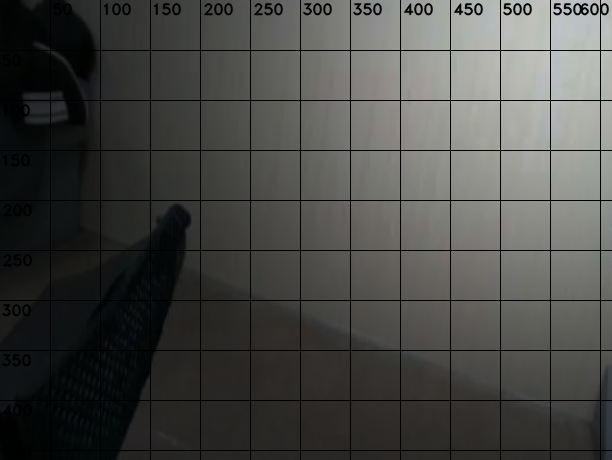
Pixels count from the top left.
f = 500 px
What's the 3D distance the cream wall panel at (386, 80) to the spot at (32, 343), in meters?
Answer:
Approx. 0.927 m
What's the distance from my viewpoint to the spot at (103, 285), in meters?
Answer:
Approx. 0.102 m
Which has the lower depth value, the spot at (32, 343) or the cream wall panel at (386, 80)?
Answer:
The spot at (32, 343)
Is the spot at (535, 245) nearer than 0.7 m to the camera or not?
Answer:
Nope
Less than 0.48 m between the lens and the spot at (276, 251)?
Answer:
Nope
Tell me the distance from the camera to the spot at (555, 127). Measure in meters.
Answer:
Approx. 0.878 m
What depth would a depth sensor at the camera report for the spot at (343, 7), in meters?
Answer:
Approx. 0.969 m
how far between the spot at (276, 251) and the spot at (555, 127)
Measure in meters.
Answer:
Approx. 0.594 m
